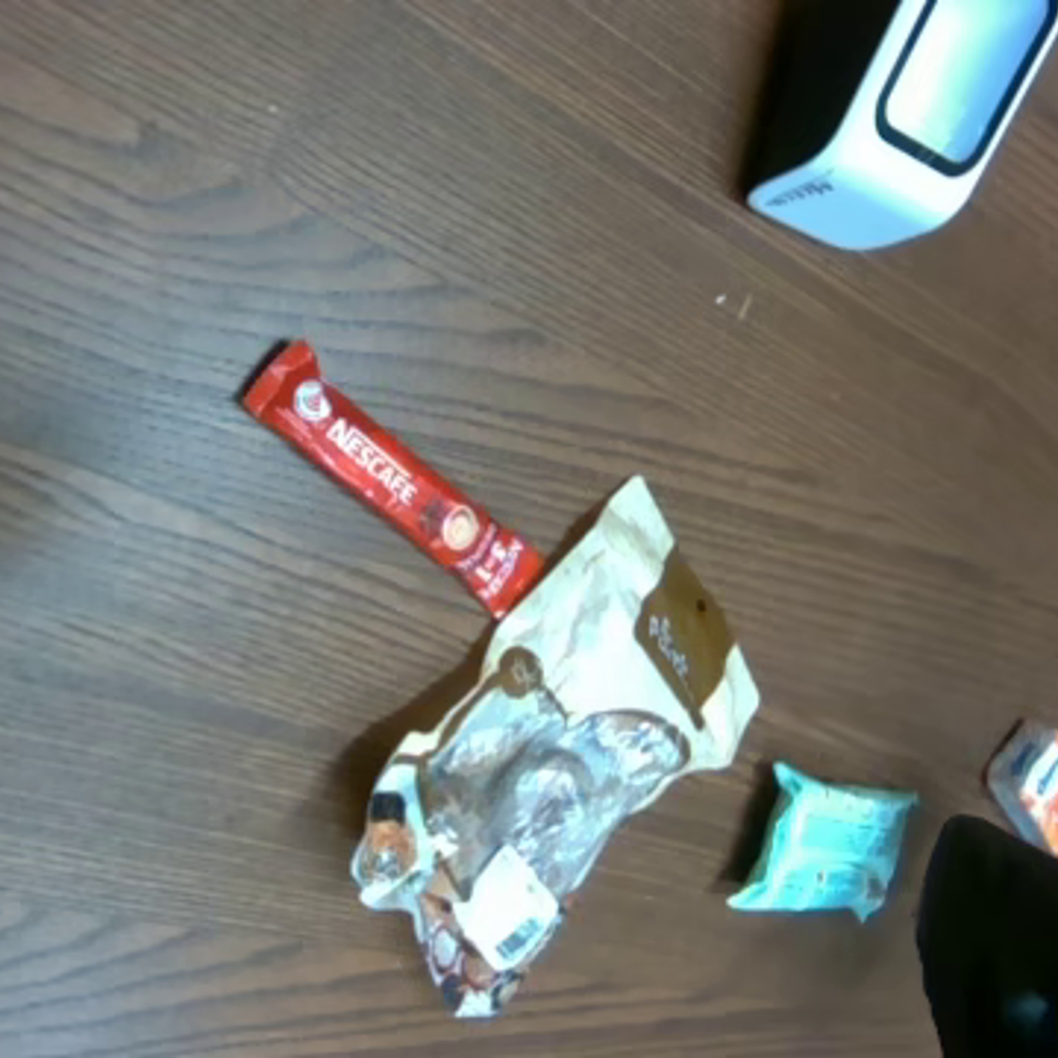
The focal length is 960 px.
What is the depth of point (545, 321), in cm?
42.0
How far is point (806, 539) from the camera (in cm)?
50.9
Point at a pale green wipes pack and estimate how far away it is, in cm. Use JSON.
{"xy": [839, 824], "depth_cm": 52.6}
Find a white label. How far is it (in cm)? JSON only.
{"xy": [509, 909], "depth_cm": 41.7}
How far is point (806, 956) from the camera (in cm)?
55.7
